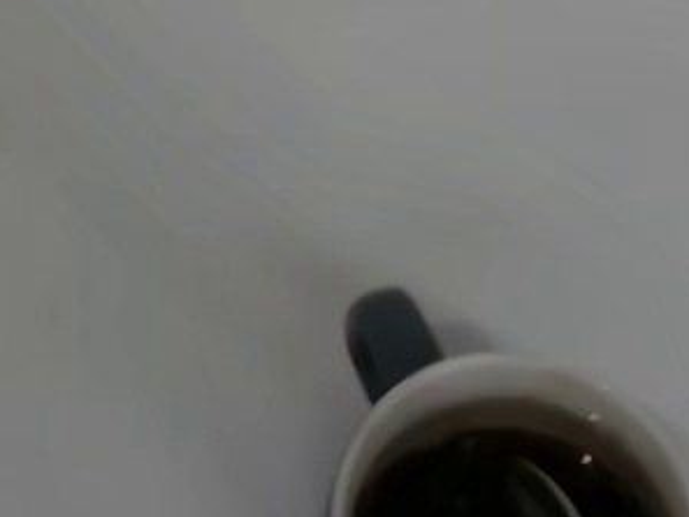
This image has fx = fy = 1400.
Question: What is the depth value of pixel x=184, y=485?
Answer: Estimated at 39.2 cm.

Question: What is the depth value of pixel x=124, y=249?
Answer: Estimated at 42.9 cm.

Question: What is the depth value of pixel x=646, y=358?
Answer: Estimated at 40.4 cm.

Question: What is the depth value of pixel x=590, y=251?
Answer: Estimated at 42.1 cm.

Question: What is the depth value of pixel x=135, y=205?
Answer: Estimated at 43.5 cm.

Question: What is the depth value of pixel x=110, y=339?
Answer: Estimated at 41.4 cm.

